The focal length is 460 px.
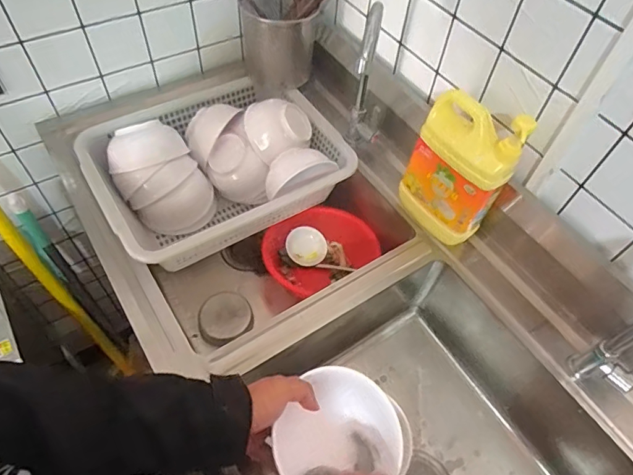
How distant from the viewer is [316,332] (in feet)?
2.210

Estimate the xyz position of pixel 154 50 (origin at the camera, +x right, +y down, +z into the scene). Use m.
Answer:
(-0.323, -0.373, 0.921)

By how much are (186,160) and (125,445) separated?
0.567m

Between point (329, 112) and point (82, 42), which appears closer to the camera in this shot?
point (82, 42)

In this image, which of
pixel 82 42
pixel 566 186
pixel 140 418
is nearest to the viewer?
pixel 140 418

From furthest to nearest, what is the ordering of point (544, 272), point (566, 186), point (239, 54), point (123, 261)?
point (123, 261)
point (239, 54)
point (544, 272)
point (566, 186)

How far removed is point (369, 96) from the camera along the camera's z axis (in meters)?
0.859

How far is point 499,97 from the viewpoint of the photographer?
2.313 feet

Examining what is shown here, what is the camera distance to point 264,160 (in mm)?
884

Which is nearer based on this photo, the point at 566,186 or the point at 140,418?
the point at 140,418

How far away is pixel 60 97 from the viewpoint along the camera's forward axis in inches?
34.77

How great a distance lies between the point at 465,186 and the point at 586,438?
421mm

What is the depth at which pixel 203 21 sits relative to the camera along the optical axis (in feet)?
3.062

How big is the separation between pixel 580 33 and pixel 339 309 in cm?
48.7

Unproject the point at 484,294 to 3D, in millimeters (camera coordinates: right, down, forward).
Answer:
(278, 95, 751)

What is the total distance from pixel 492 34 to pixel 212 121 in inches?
20.74

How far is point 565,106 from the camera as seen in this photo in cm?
62.1

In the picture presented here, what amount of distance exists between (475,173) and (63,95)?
769 mm

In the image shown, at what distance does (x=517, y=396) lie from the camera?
76.4 centimetres

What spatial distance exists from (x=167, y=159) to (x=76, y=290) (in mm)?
509

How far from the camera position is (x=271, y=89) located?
98.9 cm

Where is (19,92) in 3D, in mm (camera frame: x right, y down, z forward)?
(-535, -262, 836)

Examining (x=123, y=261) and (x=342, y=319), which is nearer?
(x=342, y=319)
